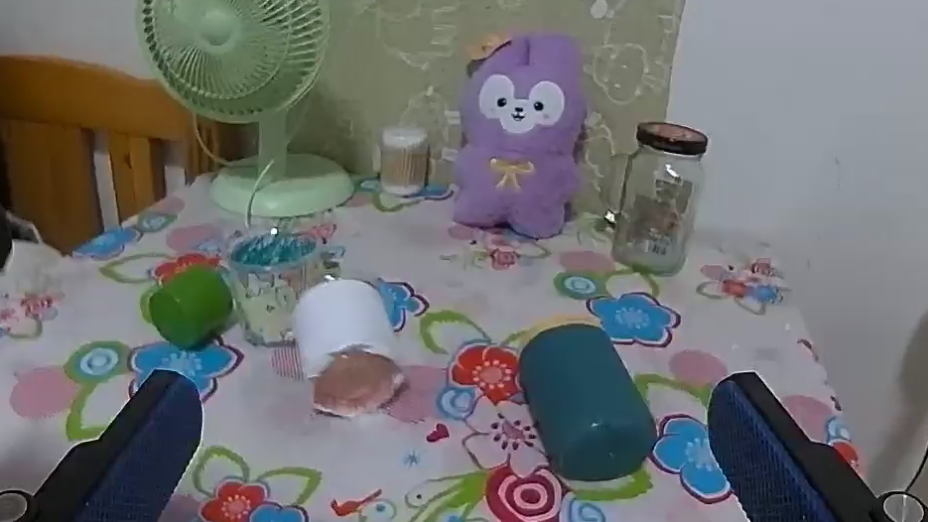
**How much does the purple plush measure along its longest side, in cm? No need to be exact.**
22 centimetres

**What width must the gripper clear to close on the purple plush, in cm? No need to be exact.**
12 centimetres

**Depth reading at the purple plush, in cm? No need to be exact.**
64 centimetres

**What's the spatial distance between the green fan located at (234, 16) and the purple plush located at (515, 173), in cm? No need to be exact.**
33 centimetres

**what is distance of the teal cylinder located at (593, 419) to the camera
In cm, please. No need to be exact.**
33 centimetres

